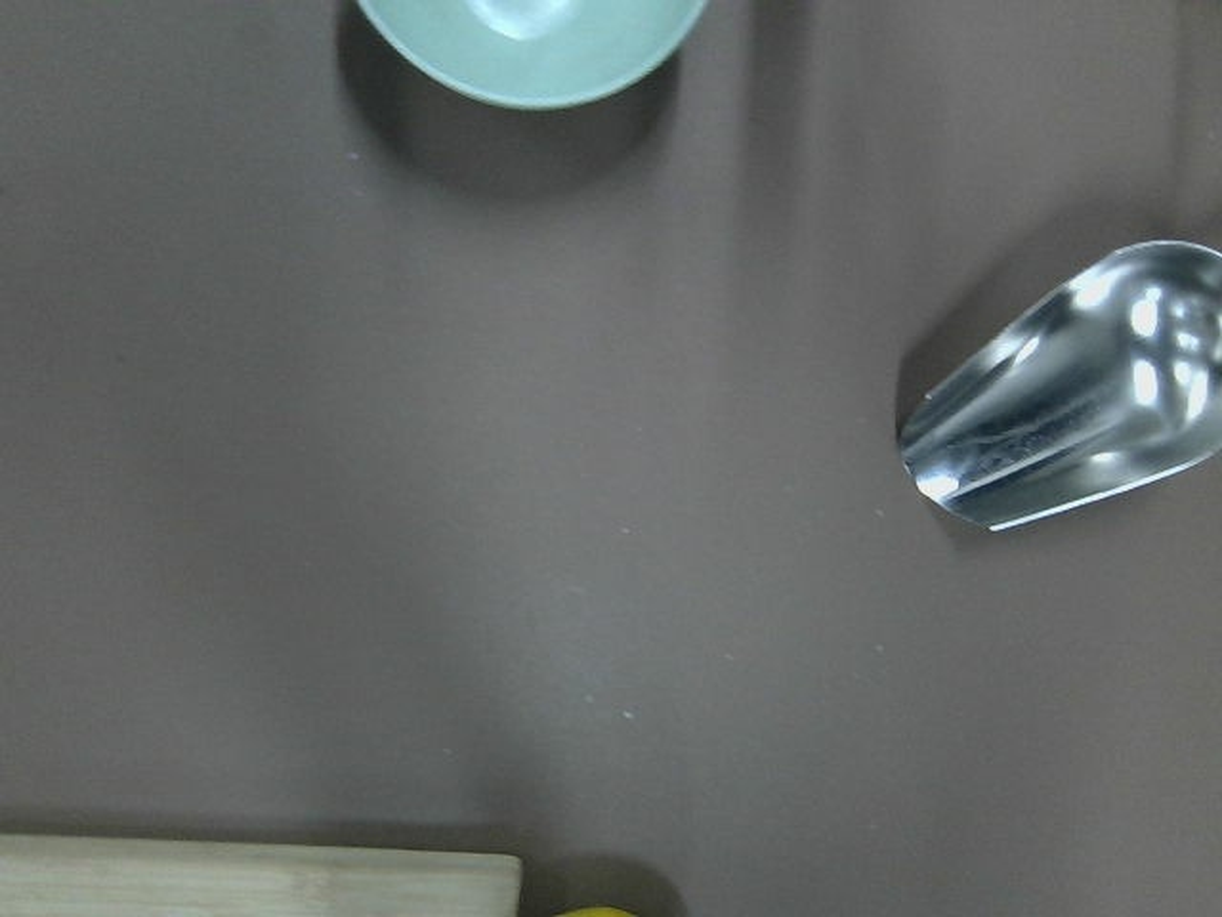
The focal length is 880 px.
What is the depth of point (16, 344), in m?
0.341
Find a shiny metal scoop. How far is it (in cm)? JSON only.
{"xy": [1089, 402], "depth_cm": 38.5}
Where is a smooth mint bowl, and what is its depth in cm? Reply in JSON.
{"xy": [503, 52], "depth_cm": 34.1}
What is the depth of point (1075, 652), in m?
0.416
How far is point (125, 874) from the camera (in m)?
0.355
